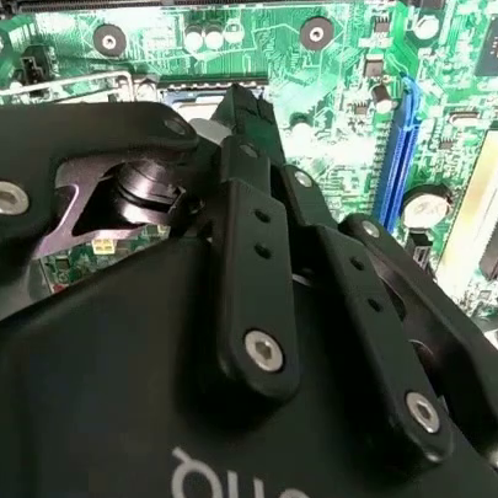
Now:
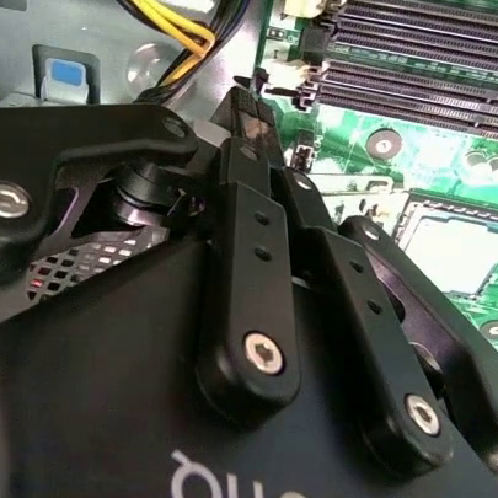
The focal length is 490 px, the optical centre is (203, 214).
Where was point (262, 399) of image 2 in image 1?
on the gripper
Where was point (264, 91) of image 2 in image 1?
out of view
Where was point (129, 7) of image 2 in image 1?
out of view
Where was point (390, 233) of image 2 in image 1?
hidden
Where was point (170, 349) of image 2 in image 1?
on the gripper
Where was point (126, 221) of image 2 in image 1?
moved
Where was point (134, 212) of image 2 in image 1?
moved
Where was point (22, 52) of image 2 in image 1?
out of view
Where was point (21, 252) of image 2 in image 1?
on the gripper
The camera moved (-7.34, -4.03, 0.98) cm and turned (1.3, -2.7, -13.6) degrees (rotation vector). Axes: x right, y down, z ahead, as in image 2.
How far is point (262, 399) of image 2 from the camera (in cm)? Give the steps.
In image 1: it moves with the camera, so can't triangulate
Depth ≈ 6.2 cm
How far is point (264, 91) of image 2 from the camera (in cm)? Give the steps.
In image 1: out of view, so can't triangulate
Depth ≈ 15.3 cm
